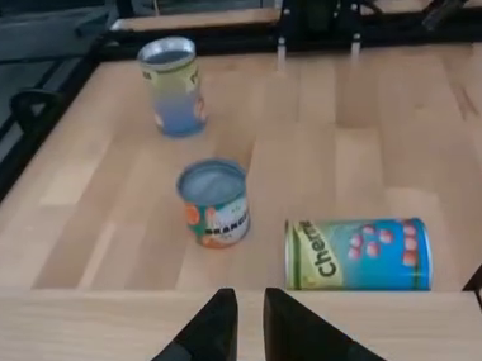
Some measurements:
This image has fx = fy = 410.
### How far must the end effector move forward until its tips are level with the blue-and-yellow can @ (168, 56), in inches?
Approximately 16.3 in

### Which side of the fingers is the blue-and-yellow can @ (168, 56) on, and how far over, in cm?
Left by 5.9 cm

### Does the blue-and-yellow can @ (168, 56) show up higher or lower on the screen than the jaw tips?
Higher

